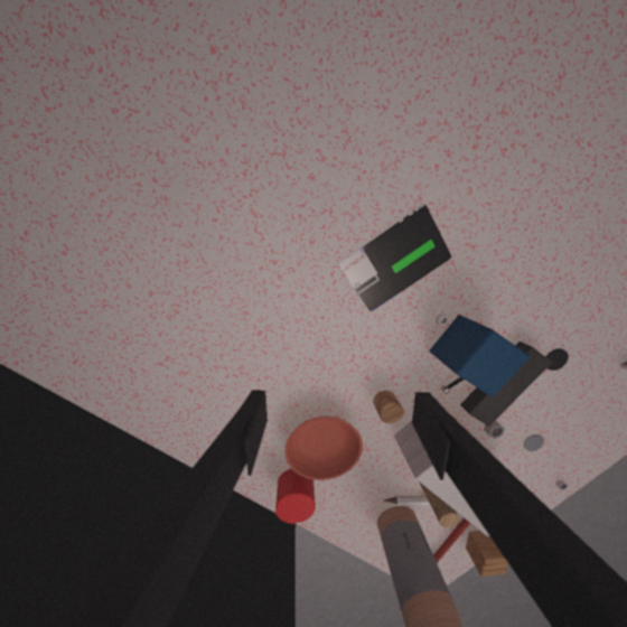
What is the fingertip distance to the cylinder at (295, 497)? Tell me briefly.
The gap from the gripper tips to the cylinder at (295, 497) is around 6.9 inches.
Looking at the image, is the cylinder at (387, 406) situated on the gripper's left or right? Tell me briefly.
The side of the gripper that the cylinder at (387, 406) is on is the right.
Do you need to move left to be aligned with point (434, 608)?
No.
